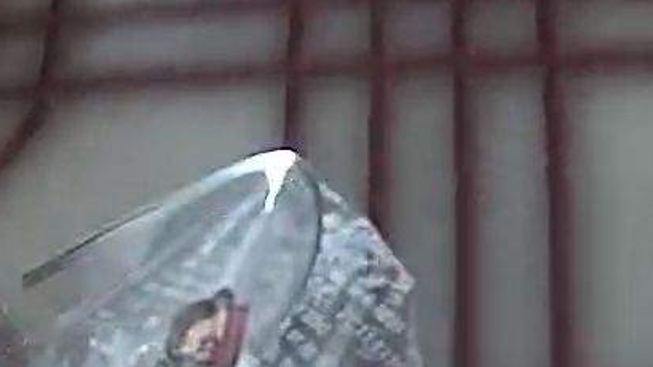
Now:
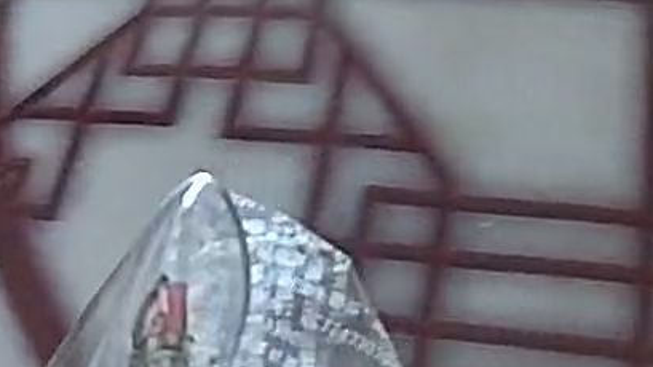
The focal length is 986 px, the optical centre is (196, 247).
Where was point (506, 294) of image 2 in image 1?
out of view
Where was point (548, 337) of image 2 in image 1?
[186, 2]
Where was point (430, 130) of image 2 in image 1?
out of view
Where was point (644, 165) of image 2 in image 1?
out of view
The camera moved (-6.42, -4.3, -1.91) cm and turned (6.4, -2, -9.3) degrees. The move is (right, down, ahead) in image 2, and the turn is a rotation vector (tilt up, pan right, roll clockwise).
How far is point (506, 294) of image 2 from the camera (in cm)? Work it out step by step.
In image 1: out of view, so can't triangulate
Depth by eye ≈ 20.6 cm
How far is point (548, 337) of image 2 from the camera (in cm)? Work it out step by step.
In image 1: (186, 2)
Lens distortion: too large to triangulate
Depth by eye ≈ 19.8 cm
